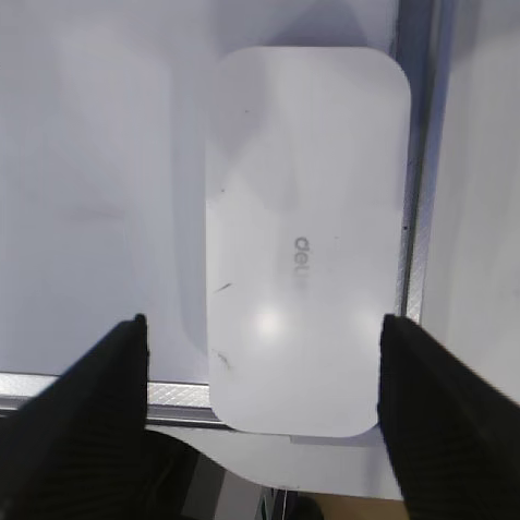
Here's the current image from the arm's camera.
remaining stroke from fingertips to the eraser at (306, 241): 5.0 cm
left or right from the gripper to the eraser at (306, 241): right
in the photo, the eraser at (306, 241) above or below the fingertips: above
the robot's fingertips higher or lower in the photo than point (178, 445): higher
